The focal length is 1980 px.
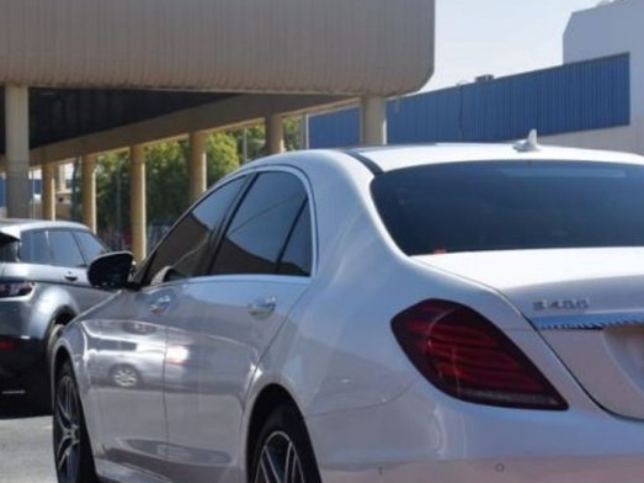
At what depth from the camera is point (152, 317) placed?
307 inches

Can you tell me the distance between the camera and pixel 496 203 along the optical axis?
6.28 metres

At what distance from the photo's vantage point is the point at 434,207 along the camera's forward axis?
6.23 m

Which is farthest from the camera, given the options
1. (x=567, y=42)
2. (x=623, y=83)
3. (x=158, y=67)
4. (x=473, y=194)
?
(x=567, y=42)

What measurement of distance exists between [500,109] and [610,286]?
56.9 metres

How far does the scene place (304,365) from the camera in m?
5.99

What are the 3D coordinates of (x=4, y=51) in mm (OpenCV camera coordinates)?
(-4864, -2917, 31008)

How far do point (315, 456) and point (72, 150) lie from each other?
5625cm

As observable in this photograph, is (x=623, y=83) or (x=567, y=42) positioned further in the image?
(x=567, y=42)

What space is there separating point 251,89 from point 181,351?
25.4 m

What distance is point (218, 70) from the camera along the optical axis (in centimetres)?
3204

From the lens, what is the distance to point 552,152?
22.5 ft

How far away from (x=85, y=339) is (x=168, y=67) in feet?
76.0

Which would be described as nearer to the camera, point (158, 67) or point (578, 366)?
point (578, 366)

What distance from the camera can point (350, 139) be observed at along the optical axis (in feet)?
225

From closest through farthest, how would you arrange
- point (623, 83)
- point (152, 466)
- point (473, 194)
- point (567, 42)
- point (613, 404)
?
point (613, 404), point (473, 194), point (152, 466), point (623, 83), point (567, 42)

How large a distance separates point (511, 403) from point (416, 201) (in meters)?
1.17

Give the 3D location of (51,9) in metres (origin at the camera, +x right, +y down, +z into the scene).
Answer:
(-4.15, -3.56, 30.99)

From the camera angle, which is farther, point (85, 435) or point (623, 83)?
point (623, 83)

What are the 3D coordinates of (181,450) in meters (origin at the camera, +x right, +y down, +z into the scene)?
(-0.51, 0.76, 7.30)

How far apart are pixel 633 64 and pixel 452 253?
172 feet

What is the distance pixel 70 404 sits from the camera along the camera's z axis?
919cm

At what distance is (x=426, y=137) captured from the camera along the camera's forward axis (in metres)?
65.7
